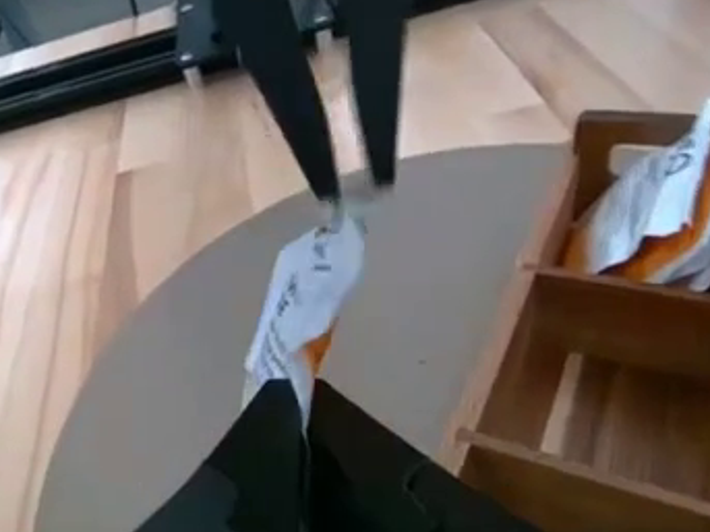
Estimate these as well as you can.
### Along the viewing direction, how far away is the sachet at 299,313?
It's about 11.0 centimetres away.

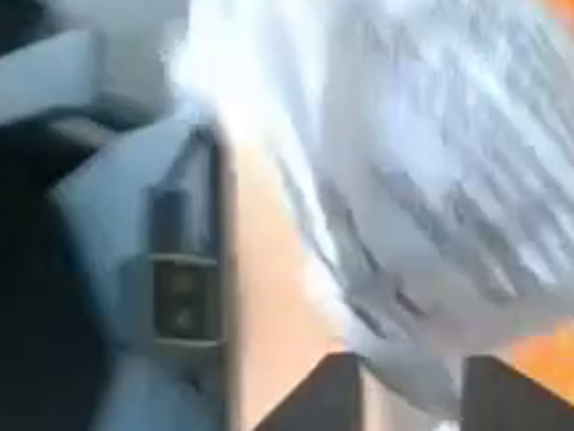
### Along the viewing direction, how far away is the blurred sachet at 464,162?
It's about 10.9 centimetres away.

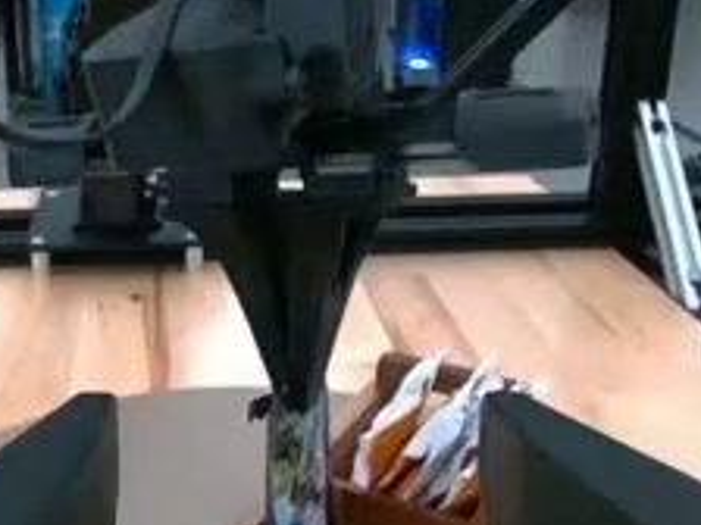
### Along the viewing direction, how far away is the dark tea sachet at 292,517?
It's about 32.7 centimetres away.

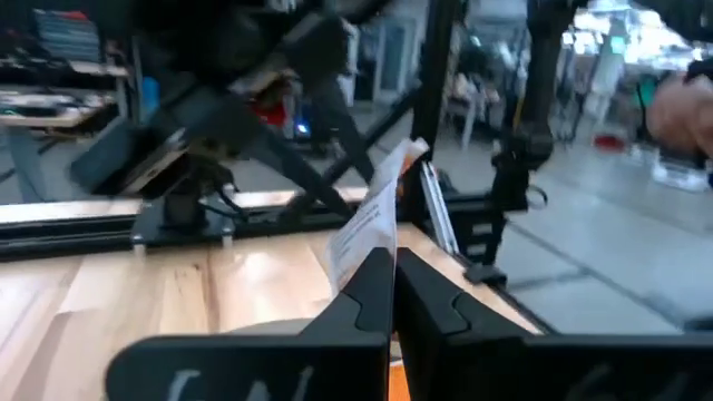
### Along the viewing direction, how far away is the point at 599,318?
It's about 182.0 centimetres away.

